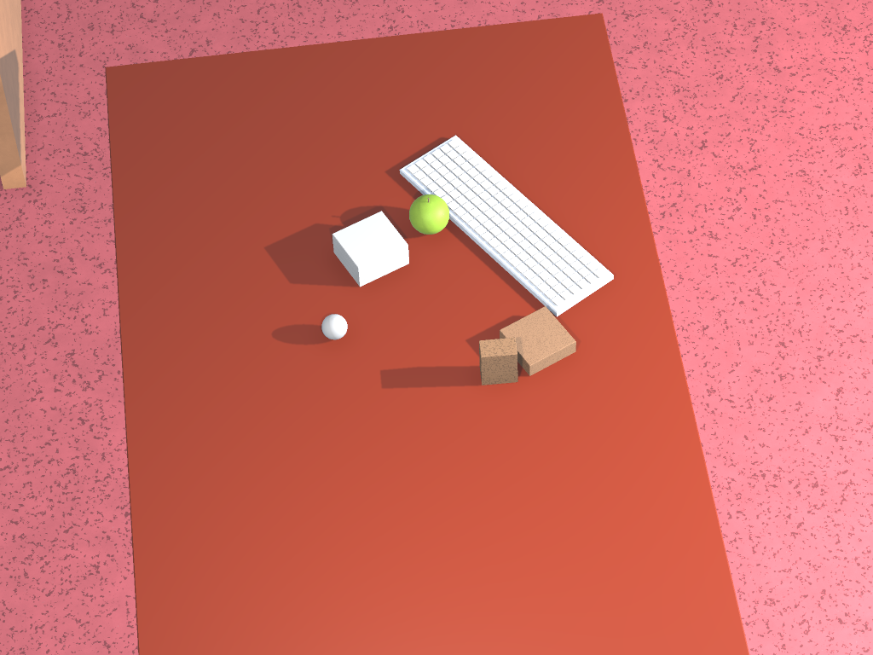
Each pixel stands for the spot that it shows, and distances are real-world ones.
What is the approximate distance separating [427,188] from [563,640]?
961mm

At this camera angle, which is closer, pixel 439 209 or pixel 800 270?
pixel 439 209

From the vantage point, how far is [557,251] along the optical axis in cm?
452.1

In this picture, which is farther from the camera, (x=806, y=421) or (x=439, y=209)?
(x=806, y=421)

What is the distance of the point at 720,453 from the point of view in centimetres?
532.9

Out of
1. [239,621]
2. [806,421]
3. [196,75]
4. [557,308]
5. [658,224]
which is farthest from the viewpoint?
[658,224]

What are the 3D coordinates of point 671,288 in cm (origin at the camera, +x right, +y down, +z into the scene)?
(50.8, -8.4, 560.6)

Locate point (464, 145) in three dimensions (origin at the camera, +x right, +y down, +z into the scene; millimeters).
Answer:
(50, -329, 4684)

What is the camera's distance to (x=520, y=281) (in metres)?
4.487

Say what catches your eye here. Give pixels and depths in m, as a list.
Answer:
- ball (334, 327): 4.399 m

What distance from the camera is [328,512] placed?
4.207 m

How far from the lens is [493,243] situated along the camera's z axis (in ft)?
14.870

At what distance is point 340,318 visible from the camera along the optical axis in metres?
4.408

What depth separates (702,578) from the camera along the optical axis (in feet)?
13.470

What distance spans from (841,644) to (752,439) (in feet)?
1.683

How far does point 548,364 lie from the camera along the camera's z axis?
437.6cm

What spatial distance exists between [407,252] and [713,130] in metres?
1.574

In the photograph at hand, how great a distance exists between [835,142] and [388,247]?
1711mm
